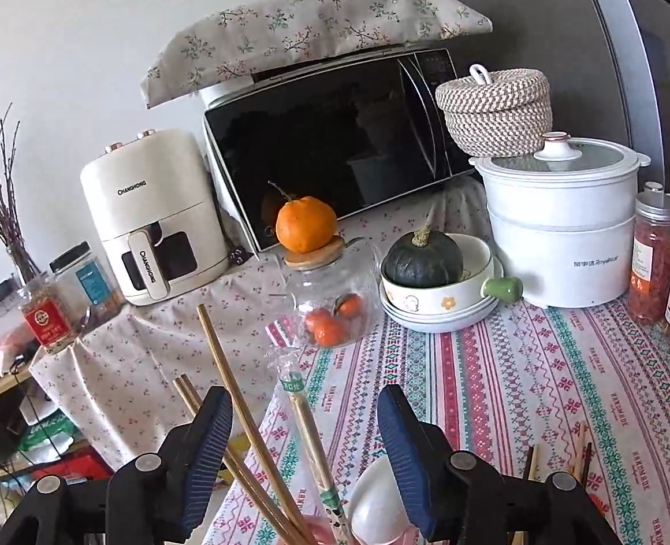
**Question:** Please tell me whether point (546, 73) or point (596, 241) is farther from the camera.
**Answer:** point (546, 73)

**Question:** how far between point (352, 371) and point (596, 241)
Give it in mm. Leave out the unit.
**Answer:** 329

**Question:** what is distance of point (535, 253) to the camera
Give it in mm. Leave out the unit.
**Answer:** 373

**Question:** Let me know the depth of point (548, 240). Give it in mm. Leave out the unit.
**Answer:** 349

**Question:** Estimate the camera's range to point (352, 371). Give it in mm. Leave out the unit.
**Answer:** 418

